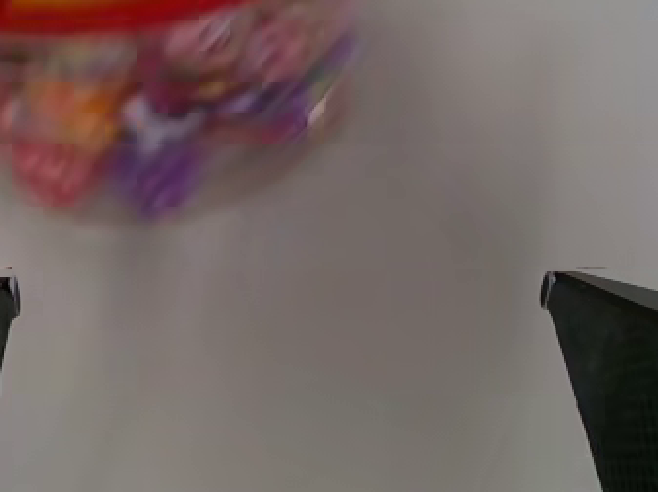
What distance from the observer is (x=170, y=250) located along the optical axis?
203mm

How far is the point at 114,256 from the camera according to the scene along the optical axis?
20.2 cm

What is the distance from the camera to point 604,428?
0.301 feet

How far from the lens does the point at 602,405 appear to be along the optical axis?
0.092m

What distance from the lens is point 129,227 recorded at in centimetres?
20.7

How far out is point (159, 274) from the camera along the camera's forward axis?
19.9cm

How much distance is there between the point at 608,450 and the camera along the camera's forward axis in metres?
0.090

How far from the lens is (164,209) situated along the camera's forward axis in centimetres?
19.5
